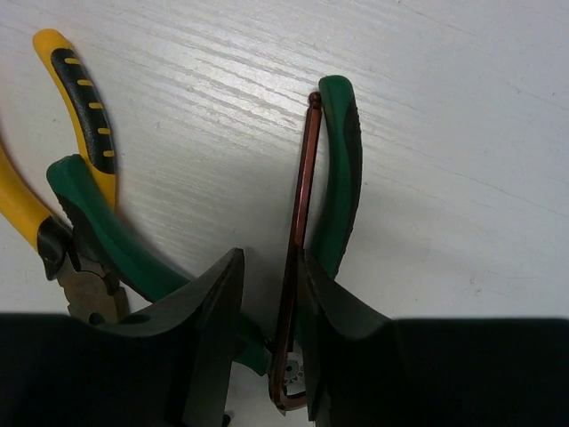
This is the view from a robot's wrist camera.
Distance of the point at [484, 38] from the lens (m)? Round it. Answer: 0.15 m
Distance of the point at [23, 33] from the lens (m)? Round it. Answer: 0.14 m
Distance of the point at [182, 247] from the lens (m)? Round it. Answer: 0.16 m
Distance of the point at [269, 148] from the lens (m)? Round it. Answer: 0.15 m
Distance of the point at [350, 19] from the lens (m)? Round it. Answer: 0.15 m
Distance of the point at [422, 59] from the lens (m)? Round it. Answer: 0.15 m
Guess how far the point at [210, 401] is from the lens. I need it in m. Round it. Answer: 0.09 m
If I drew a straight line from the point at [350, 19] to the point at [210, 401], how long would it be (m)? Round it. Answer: 0.15 m
